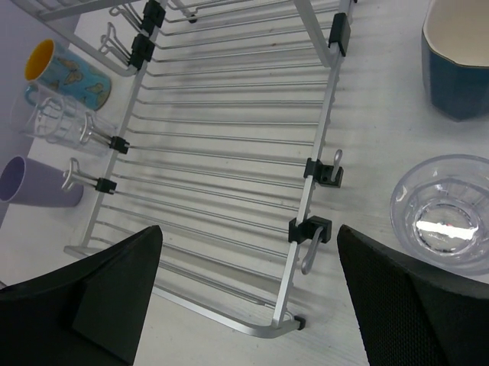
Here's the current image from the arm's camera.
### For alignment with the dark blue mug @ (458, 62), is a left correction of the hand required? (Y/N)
N

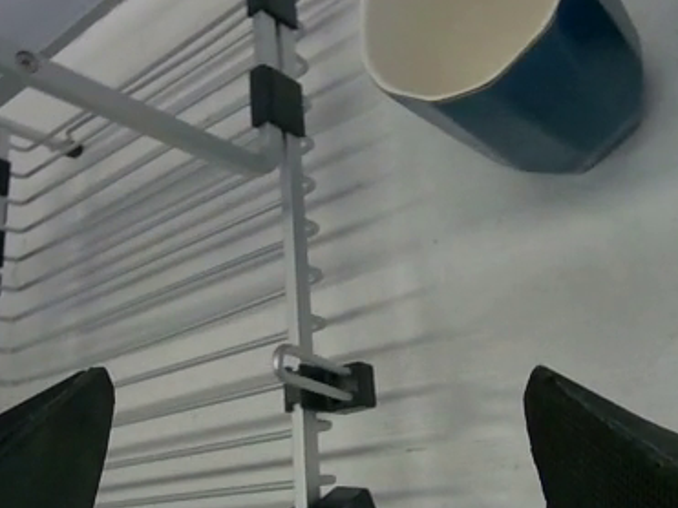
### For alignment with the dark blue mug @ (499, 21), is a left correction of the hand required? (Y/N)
N

